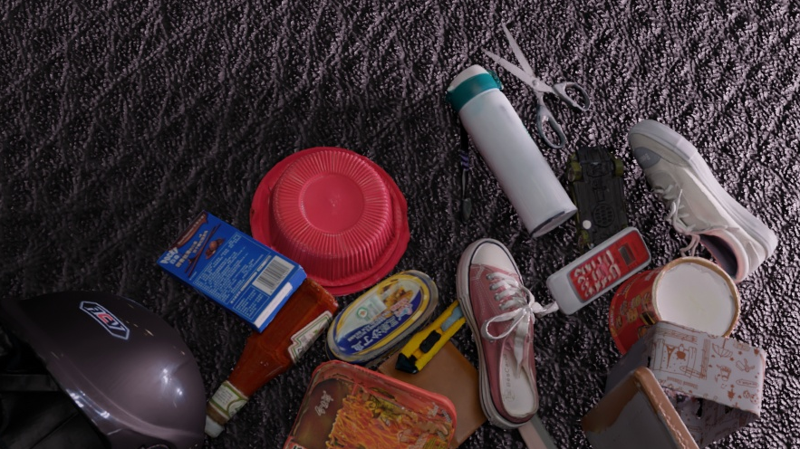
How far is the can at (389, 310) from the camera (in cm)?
97.3
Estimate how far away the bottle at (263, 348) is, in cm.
93.8
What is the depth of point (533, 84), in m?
1.06
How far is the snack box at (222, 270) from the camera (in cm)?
94.5
